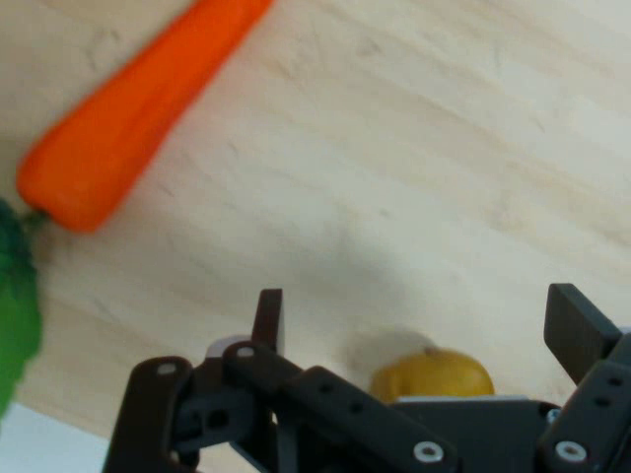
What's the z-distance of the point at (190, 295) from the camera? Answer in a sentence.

It's 273 mm away.

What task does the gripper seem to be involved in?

It seems to be reaching down to pick up an item from the wooden surface.

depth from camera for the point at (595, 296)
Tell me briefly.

Roughly 319 mm.

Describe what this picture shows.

A black gripper is above a light wooden surface with a carrot-like orange object, a rounded yellow object and part of something green and leafy at the left edge.

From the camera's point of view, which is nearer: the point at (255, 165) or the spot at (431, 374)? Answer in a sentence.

The spot at (431, 374) is closer.

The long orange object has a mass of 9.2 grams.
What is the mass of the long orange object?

Its mass is 9.2 grams.

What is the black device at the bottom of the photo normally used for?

It is normally used for grasping and moving objects.

